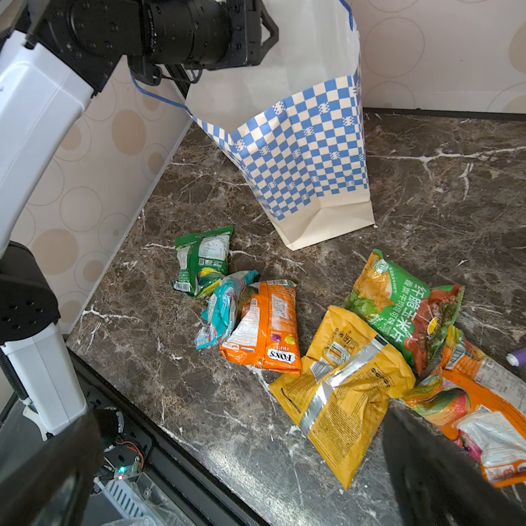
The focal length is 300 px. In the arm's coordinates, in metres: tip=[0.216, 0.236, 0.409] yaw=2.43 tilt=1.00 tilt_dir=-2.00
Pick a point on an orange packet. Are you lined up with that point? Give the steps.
Orange packet: at (262, 344)
Spot straight below the gripper: (348, 429)
Error right in the image ≈ -0.112 m
Error up in the image ≈ 0.108 m
Image right, in the arm's axes = (cos(yaw), sin(yaw)) = (cos(2.43), sin(2.43)) = (-0.757, 0.653)
Image up, in the arm's axes = (-sin(yaw), cos(yaw)) = (-0.653, -0.757)
Move = error right * image right + error up * image up = -0.112 * (-0.757, 0.653) + 0.108 * (-0.653, -0.757) = (0.014, -0.155) m
Target = tip + move = (0.216, 0.236) + (0.014, -0.155) = (0.230, 0.081) m
Length of the move = sqrt(0.014^2 + (-0.155)^2) = 0.156 m
Lined up (within 0.02 m)? 0.156 >= 0.02, so no
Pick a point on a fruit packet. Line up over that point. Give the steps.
Fruit packet: at (411, 311)
Spot straight below the gripper: (348, 429)
Error right in the image ≈ 0.104 m
Error up in the image ≈ 0.136 m
Image right, in the arm's axes = (cos(yaw), sin(yaw)) = (cos(2.43), sin(2.43)) = (-0.757, 0.653)
Image up, in the arm's axes = (-sin(yaw), cos(yaw)) = (-0.653, -0.757)
Move = error right * image right + error up * image up = 0.104 * (-0.757, 0.653) + 0.136 * (-0.653, -0.757) = (-0.168, -0.035) m
Target = tip + move = (0.216, 0.236) + (-0.168, -0.035) = (0.048, 0.201) m
Length of the move = sqrt((-0.168)^2 + (-0.035)^2) = 0.172 m
Lined up already (within 0.02 m)? 0.172 >= 0.02, so no
